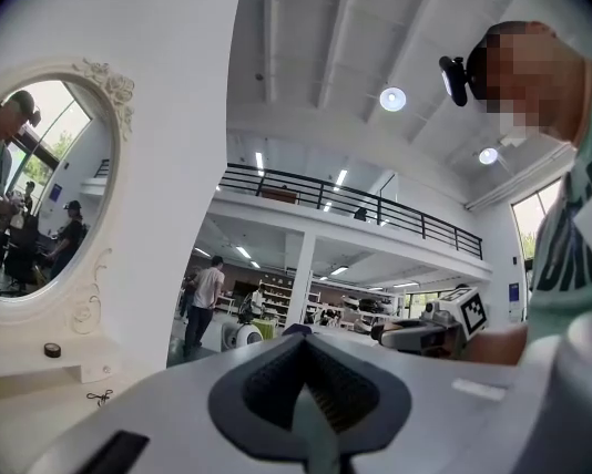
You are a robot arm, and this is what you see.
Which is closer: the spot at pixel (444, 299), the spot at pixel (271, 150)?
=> the spot at pixel (444, 299)
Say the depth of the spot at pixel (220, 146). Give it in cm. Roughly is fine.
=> 108 cm
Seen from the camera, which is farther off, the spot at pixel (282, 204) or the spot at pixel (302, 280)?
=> the spot at pixel (282, 204)
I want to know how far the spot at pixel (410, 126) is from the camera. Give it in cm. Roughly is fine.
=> 382 cm
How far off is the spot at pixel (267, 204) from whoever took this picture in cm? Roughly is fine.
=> 323 cm
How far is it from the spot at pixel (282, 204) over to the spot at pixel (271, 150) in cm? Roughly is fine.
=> 287 cm
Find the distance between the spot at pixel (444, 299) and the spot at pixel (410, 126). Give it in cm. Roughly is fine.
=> 574 cm
